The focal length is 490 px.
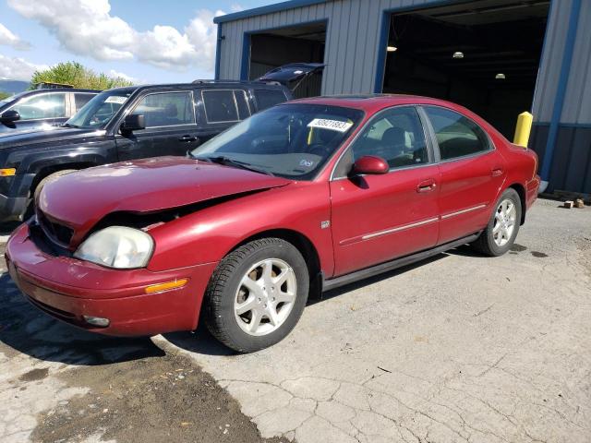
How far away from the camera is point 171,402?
246cm

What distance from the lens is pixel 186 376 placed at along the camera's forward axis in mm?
2705

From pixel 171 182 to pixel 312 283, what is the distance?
3.73ft

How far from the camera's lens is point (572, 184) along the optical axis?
377 inches

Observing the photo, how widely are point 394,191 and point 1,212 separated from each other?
414cm

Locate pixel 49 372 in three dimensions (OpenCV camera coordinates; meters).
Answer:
(-1.37, 0.84, 2.72)

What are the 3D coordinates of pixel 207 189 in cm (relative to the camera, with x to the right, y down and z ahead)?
(-51, -18, 284)

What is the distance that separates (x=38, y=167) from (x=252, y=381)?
389cm

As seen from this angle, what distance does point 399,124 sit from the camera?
3840mm

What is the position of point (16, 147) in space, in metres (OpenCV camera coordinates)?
(-2.95, -0.78, 5.17)

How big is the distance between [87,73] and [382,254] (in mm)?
27924

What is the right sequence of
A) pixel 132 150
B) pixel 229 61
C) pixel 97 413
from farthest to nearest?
pixel 229 61 → pixel 132 150 → pixel 97 413

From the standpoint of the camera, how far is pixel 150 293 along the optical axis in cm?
251

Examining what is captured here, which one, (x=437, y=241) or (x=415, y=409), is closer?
(x=415, y=409)

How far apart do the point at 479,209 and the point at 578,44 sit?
6.91 m

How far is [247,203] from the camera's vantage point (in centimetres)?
284

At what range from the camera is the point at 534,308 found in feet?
12.4

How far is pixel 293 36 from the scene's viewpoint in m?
19.0

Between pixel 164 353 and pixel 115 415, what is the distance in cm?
62

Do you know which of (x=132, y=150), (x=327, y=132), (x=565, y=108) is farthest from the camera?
(x=565, y=108)

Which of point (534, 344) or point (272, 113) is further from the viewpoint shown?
point (272, 113)

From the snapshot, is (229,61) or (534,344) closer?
(534,344)

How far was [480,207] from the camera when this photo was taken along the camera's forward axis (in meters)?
4.45
